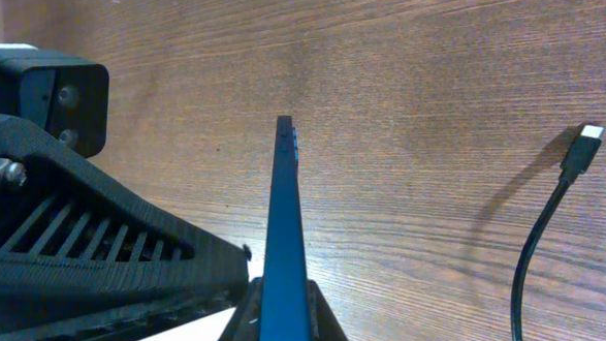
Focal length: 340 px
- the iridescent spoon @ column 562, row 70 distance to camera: can't see any iridescent spoon
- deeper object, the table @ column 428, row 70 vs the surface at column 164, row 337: the surface at column 164, row 337
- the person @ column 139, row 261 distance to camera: not found
